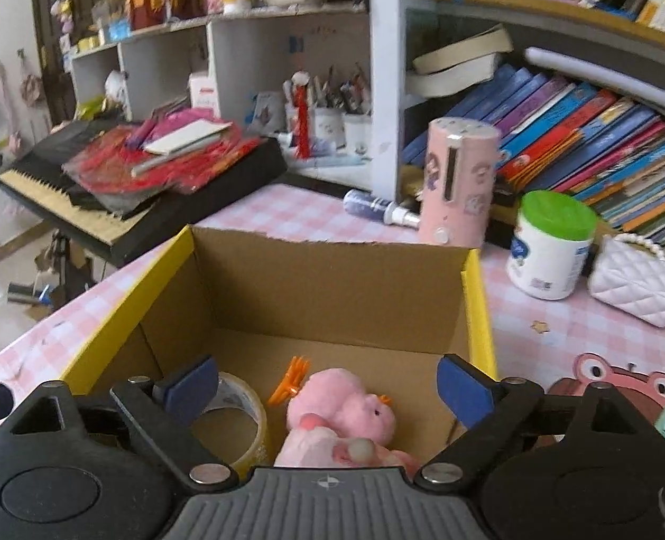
### What's the distance from my viewpoint to the spot at pixel (119,369), in m? No need to be exact.
0.23 m

### Could you check which is nearer to the camera, the spot at pixel (99,56) or the spot at pixel (544,290)?
the spot at pixel (544,290)

### Out of the spot at pixel (286,401) and the spot at pixel (229,16), which one is the farther away?
the spot at pixel (229,16)

### Is the spot at pixel (652,308) more remote from the camera than the spot at pixel (282,74)? Write 1 for yes and 0 for no.
0

